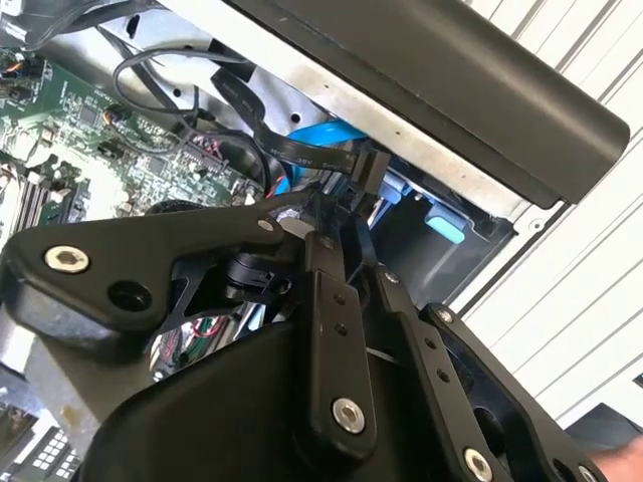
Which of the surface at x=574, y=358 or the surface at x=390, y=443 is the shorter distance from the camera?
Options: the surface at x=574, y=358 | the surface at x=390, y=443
the surface at x=390, y=443
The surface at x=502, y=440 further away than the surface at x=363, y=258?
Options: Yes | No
No
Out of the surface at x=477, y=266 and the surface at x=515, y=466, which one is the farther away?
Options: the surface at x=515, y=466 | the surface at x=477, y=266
the surface at x=477, y=266
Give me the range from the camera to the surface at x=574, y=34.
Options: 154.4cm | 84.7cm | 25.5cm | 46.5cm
25.5cm
